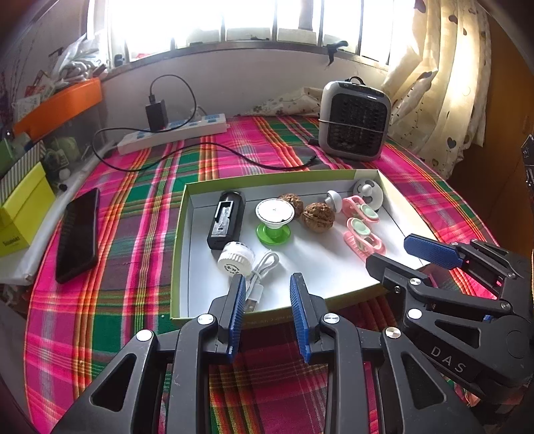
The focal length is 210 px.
For the white cap at pixel <236, 259> versus the white power strip in the camera frame, the vertical direction is down.
Distance to the camera of the white power strip, compared with the white cap at pixel <236, 259>: farther.
